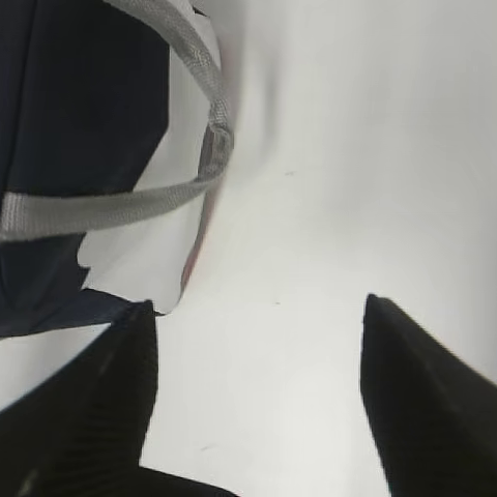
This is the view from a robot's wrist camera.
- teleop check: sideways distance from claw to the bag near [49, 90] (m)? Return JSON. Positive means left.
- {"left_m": 0.08}
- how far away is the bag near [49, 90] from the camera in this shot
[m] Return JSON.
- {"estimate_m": 0.20}
